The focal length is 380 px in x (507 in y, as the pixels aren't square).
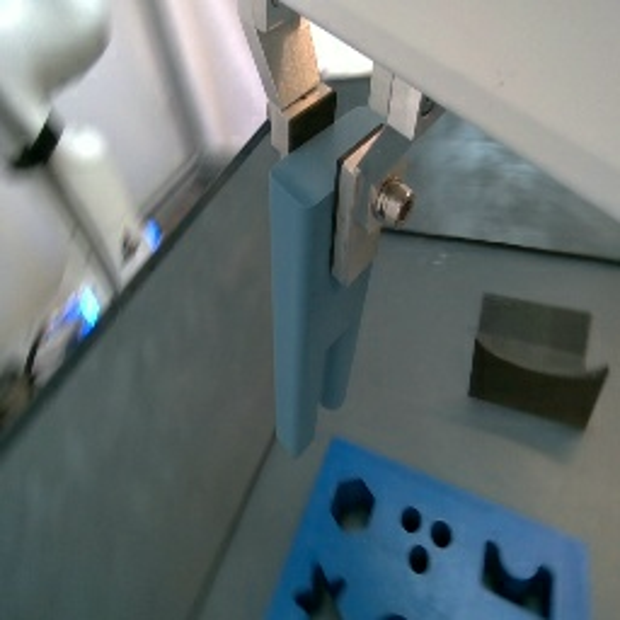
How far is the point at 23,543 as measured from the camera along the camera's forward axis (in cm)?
31.7

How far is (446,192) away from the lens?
0.62 m

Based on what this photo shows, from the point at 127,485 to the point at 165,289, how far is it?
0.545 ft

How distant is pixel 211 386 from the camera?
44.6cm

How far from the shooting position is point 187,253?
472 millimetres

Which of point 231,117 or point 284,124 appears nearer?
point 284,124

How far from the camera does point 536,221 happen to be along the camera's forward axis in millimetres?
562

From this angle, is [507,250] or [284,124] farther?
[507,250]

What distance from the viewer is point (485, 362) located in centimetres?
41.8

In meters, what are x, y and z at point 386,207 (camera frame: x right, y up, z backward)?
(0.025, 0.023, -0.112)

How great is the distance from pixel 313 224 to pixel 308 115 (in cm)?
3.1

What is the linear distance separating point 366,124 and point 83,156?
1.660ft

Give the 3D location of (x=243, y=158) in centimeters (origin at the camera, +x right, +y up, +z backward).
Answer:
(-8.8, 17.2, -56.3)

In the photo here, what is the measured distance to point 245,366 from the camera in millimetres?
476

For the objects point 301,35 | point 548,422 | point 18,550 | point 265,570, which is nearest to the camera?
point 301,35

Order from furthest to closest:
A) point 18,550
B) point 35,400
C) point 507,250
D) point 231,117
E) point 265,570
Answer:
point 231,117 → point 507,250 → point 265,570 → point 35,400 → point 18,550

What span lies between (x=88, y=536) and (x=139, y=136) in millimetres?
787

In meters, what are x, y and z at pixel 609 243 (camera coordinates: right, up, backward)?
(0.427, 0.072, -0.523)

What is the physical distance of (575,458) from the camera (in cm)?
39.2

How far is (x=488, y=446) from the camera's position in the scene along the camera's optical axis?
0.42 m

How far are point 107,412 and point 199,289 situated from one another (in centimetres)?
14.9

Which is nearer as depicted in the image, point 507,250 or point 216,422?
point 216,422

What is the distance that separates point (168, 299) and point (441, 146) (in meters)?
0.47
